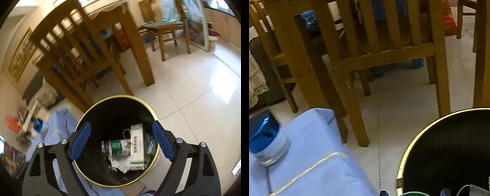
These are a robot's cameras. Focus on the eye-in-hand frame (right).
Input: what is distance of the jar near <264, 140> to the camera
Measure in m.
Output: 0.244
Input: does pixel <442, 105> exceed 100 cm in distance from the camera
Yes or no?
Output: No.
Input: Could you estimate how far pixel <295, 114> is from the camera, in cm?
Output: 130.3
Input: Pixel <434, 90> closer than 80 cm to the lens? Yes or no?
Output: No.
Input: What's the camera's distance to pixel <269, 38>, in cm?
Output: 108.9
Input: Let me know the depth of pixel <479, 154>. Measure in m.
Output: 0.303
